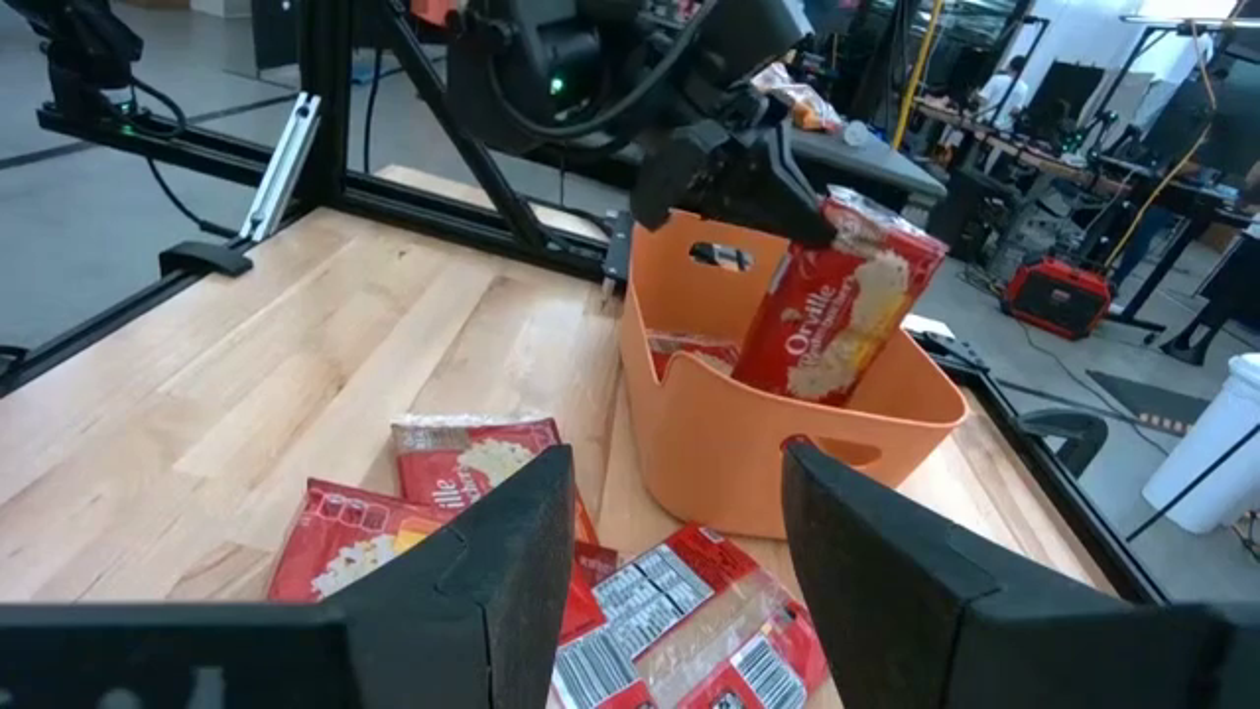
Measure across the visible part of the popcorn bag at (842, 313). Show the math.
Actual span ≈ 7.9 cm
Opposite edges: (778, 271), (885, 341)
Apparent span = √((885 − 778)² + (341 − 271)²) = 128 px
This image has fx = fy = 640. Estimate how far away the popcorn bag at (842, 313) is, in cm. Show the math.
Depth = focal length × actual span ÷ apparent span = 640 × 7.9 ÷ 128 = 39.5 cm
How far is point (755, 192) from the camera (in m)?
0.361
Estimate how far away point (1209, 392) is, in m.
3.497
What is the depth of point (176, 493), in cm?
32.3
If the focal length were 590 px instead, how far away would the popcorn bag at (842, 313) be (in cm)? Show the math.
Depth = focal length × actual span ÷ apparent span = 590 × 7.9 ÷ 128 = 36.4 cm
